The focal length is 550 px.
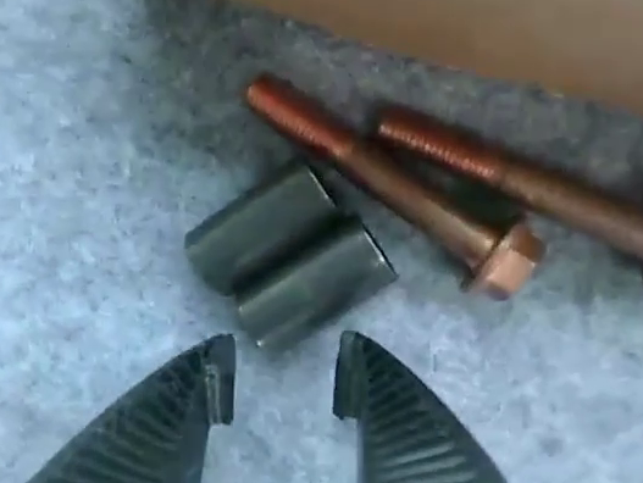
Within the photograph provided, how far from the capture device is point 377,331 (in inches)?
5.22

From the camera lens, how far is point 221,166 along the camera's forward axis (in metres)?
0.140

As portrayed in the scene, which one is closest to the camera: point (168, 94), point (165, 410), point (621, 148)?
point (165, 410)

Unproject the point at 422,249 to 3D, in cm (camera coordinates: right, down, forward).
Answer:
(2.4, 0.2, 13.0)

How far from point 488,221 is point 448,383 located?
0.039m

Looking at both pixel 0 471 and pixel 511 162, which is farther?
pixel 0 471

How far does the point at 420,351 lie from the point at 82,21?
123 mm

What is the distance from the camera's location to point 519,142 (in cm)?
12.5

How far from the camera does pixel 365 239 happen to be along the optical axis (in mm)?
130

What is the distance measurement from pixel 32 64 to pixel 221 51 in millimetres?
55

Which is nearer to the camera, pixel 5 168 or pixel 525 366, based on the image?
pixel 525 366

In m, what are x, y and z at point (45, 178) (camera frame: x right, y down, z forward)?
(-0.075, -0.017, 0.150)

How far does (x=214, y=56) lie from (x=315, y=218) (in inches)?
1.92

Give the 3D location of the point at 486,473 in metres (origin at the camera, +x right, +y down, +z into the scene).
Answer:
(0.026, 0.037, 0.088)

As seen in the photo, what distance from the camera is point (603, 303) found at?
12.2 cm

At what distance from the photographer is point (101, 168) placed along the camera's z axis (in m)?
0.147

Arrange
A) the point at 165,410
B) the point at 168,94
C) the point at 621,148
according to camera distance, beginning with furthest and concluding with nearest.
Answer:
1. the point at 168,94
2. the point at 621,148
3. the point at 165,410

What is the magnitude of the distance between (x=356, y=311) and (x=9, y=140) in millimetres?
107

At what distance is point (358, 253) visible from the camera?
131 mm

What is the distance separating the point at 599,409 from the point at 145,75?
13.6 cm

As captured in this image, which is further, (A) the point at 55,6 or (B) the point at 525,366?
(A) the point at 55,6

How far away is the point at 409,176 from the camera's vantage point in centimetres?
12.8

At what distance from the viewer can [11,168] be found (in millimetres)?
152
